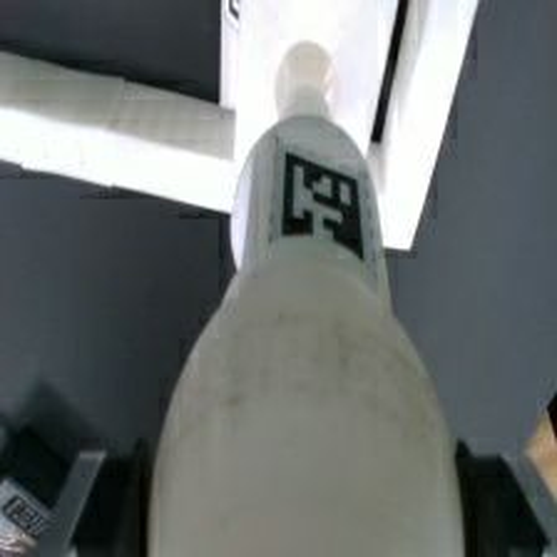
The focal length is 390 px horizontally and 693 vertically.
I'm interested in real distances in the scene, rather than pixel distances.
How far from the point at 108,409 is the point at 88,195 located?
0.143 meters

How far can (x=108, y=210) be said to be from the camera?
27.0 cm

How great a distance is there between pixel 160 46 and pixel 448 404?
0.271 metres

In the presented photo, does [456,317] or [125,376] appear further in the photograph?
[125,376]

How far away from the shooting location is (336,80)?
161 millimetres

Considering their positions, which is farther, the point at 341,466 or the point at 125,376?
the point at 125,376

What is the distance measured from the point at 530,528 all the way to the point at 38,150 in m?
0.238

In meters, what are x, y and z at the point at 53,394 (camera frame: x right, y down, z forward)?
(-0.209, 0.061, 0.359)

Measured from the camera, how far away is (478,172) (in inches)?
9.48

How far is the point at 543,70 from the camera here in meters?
0.213

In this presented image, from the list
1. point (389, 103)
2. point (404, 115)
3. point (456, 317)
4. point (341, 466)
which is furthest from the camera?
point (456, 317)

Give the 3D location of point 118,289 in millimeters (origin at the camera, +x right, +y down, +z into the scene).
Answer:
(-125, 7, 300)

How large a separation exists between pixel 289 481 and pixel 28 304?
322 millimetres

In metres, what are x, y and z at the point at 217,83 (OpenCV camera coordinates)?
(-0.037, -0.062, 0.227)

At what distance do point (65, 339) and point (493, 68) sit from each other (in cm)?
32.9

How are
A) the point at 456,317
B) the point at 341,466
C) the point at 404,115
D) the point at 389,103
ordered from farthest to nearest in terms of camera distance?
1. the point at 456,317
2. the point at 389,103
3. the point at 404,115
4. the point at 341,466

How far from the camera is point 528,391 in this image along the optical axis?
1.043 ft

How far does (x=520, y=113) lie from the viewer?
224mm

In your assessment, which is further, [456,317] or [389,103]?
[456,317]

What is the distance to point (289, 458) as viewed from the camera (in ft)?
0.208

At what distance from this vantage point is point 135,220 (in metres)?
0.272

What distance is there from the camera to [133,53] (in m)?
0.223

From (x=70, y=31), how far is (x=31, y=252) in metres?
0.117
